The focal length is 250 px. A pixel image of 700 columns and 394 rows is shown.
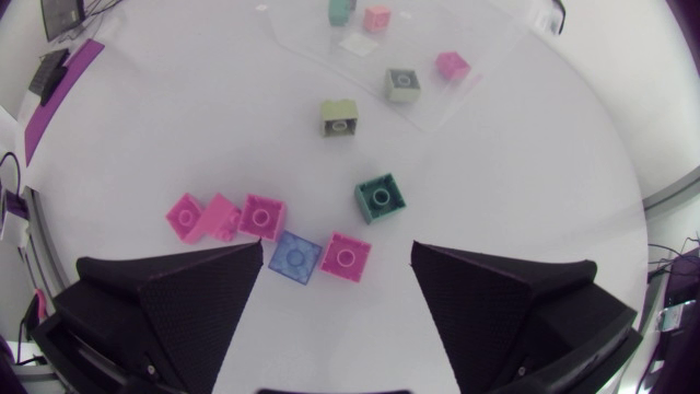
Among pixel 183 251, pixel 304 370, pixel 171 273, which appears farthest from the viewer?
pixel 183 251

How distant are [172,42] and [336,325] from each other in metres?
0.451

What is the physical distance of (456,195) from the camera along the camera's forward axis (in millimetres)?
221

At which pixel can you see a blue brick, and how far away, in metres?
[295, 256], 0.176 metres

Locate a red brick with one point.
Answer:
(345, 256)

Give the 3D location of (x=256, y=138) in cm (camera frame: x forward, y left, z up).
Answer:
(23.0, 8.1, 4.5)

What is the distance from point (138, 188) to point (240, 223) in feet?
0.479

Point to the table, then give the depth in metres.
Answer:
[525, 186], 0.230 metres

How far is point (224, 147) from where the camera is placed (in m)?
0.225

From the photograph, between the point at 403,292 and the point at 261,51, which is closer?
the point at 403,292

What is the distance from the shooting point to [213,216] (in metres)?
0.172

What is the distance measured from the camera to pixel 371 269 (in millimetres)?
195

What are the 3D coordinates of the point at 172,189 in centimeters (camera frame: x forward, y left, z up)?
(20.7, 16.7, -0.5)

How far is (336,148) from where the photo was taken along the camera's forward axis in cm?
23.0

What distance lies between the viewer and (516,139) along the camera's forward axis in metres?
0.251

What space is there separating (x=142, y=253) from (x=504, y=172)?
15.38 inches

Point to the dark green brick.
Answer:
[381,197]

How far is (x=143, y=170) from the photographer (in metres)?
0.212

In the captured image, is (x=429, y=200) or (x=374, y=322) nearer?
(x=374, y=322)

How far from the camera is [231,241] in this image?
0.194 meters

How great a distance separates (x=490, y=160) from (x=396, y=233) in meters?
0.139
